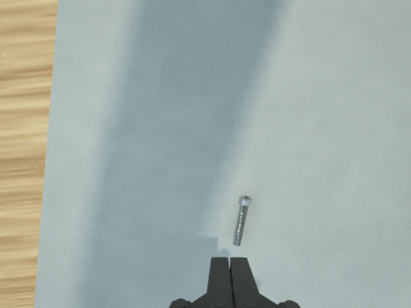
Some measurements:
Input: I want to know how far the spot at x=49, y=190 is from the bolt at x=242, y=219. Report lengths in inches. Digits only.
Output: 5.2
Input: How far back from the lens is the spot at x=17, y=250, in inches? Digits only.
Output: 8.6
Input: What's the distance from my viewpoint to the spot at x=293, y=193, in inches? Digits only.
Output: 8.2
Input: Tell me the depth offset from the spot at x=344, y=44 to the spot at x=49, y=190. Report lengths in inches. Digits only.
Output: 1.1
